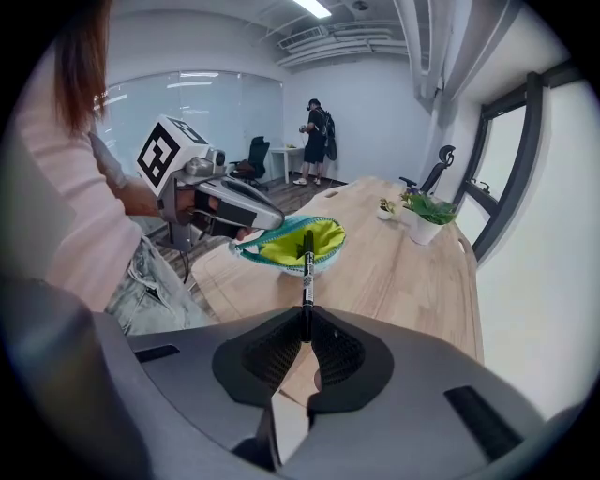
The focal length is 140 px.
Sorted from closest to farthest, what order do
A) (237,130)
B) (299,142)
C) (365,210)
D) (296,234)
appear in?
(296,234) < (365,210) < (237,130) < (299,142)

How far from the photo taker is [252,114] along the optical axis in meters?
2.259

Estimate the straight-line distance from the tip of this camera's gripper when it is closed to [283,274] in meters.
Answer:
0.230

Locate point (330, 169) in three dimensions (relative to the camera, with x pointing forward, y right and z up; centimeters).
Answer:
(304.1, 53.8, 161.1)

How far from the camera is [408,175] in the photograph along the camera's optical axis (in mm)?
2079

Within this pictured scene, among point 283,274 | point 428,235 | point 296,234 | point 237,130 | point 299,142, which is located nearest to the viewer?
point 296,234

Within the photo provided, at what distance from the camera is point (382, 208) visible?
524 mm

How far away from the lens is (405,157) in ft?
6.421

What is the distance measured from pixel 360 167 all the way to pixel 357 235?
274.3 centimetres

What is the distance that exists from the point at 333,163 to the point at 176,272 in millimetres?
3367

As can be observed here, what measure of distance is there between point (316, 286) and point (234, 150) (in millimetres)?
3134

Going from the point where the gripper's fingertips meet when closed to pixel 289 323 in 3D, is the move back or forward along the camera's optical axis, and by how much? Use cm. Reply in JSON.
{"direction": "back", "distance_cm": 2.2}

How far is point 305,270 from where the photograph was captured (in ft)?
0.466

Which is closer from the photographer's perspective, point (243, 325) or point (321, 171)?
point (243, 325)

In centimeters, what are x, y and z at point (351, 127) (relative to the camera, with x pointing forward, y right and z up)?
(226.3, 85.1, 215.7)

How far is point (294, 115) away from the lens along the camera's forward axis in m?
2.665

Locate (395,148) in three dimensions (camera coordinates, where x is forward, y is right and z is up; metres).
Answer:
(1.999, 1.545, 1.592)

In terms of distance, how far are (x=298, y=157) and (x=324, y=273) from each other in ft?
11.582

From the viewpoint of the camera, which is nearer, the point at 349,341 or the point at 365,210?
the point at 349,341

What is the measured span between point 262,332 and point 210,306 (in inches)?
11.11

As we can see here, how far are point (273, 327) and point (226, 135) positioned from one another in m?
3.224

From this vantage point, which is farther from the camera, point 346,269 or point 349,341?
point 346,269

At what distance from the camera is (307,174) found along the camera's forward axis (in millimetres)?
3162

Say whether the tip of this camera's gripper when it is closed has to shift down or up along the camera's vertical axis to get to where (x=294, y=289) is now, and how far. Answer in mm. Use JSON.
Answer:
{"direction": "down", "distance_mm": 56}

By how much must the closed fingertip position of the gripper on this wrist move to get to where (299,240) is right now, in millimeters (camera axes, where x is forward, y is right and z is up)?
(82, -3, 51)

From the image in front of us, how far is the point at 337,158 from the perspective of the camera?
2789mm

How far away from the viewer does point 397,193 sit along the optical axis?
829 mm
